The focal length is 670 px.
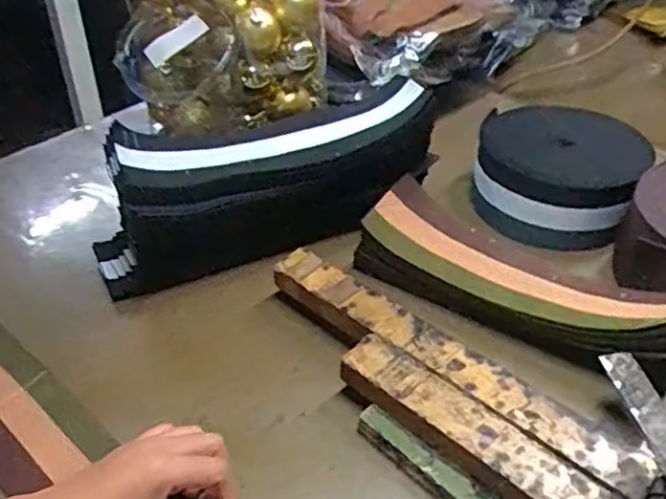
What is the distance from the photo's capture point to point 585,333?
533mm

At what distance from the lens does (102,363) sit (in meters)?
0.56

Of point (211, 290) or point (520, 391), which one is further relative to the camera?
point (211, 290)

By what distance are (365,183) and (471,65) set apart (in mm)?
386

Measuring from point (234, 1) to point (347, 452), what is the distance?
435mm

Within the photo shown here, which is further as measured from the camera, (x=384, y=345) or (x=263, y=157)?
(x=263, y=157)

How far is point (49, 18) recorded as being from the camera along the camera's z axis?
5.892 feet

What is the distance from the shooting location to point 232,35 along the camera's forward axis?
0.63 metres

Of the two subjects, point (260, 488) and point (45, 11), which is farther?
point (45, 11)

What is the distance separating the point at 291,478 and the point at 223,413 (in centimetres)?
7.4

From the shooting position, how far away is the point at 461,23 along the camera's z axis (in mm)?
765

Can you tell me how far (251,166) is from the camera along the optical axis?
1.983 ft

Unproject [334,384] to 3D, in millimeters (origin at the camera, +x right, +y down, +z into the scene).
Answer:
(1, 107, 531)

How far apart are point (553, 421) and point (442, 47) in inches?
18.89

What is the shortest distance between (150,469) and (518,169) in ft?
1.47

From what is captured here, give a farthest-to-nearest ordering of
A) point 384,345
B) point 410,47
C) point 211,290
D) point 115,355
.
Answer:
point 410,47 → point 211,290 → point 115,355 → point 384,345

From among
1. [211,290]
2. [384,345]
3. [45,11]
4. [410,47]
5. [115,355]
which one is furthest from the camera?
[45,11]

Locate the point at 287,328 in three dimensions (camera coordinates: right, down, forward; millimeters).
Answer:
(-39, 68, 582)

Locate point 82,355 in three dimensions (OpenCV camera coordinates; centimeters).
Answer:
(-21.2, 9.0, 56.8)

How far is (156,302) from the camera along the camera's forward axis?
2.002 feet

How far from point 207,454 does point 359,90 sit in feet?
1.61

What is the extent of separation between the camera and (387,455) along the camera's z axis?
48.0 cm

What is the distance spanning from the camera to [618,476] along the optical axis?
0.42m
